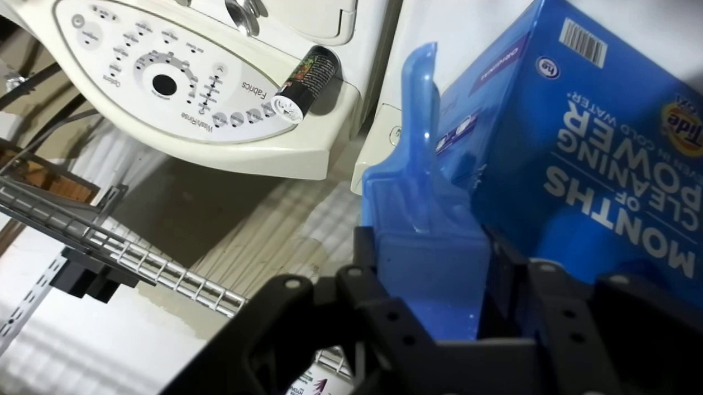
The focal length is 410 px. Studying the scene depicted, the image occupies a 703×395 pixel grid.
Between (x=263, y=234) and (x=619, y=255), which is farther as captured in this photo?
(x=263, y=234)

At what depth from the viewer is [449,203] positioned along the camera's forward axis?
0.594 feet

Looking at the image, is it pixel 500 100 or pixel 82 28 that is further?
pixel 82 28

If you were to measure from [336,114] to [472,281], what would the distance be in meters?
0.381

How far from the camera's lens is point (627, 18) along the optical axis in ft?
1.023

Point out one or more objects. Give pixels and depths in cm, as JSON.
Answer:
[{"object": "translucent blue measuring cup", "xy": [426, 263], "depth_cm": 16.1}]

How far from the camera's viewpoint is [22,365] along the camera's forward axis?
0.705 meters

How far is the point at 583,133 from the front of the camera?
28.0 centimetres

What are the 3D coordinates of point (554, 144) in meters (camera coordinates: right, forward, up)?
(0.134, 0.270, 0.035)

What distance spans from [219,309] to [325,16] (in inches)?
13.07

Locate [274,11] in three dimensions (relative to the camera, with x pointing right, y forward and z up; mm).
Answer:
(-86, 456, 206)

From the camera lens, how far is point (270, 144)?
52.6cm

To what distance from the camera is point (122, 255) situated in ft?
1.546

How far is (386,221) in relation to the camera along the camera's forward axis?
0.564ft

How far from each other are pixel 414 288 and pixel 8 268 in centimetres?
89.1

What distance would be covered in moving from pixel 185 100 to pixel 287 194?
0.344 meters

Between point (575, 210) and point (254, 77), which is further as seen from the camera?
point (254, 77)

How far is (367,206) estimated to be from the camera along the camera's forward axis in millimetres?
185
